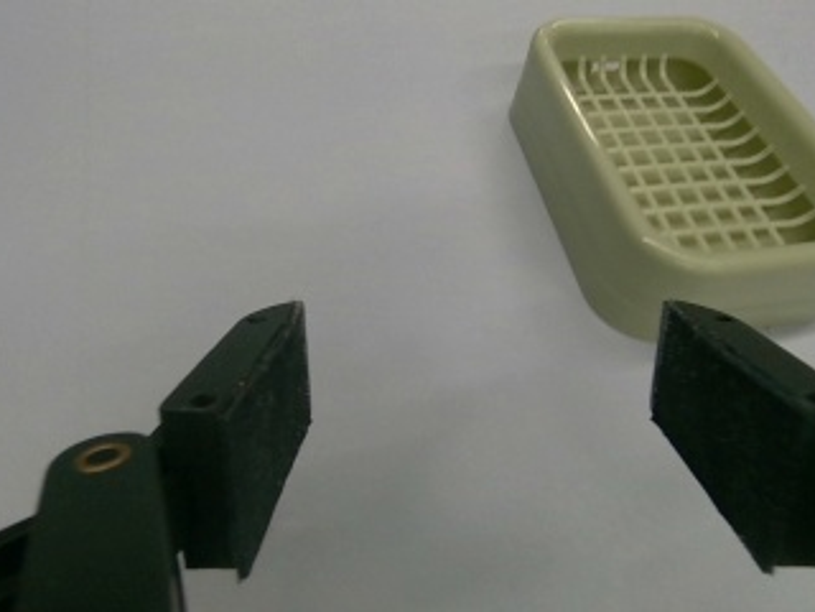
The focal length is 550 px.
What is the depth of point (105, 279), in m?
0.16
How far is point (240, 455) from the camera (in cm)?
6.9
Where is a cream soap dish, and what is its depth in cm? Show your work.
Pixel: (701, 164)
Endpoints: (535, 31), (803, 322)
Apparent span = √((803 − 535)² + (322 − 31)²) = 396 px
Real span ≈ 13.2 cm
Distance from the camera = focal length × real span ÷ apparent span = 550 × 13.2 ÷ 396 = 18.3 cm
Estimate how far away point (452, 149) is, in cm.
20.7
